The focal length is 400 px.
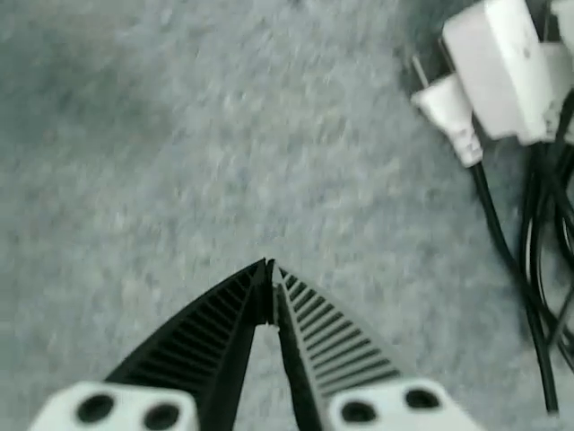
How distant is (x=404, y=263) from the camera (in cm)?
20.2

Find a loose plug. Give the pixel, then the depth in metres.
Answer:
(447,112), 0.182 metres

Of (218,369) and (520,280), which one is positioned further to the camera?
(520,280)

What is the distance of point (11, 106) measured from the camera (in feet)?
0.611

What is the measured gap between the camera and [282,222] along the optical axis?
0.198 metres

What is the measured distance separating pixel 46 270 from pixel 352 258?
0.156 m

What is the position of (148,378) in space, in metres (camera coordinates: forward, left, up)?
(0.082, 0.028, -0.032)

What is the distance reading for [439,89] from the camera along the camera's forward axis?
18.0 cm

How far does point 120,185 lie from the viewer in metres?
0.195

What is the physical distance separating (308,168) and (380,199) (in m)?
0.038

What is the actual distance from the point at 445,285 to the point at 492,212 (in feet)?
0.138

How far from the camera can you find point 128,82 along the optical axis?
0.599ft

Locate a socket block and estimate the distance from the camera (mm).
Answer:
(498, 67), 164 mm

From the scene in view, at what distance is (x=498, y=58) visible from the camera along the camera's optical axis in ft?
0.533

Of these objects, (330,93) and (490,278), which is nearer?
(330,93)

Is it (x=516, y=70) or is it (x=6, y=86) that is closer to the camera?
(x=516, y=70)

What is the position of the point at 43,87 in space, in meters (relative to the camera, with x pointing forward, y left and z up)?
(0.184, 0.110, 0.059)

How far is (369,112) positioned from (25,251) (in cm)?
18.3

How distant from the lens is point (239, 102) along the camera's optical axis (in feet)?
0.604
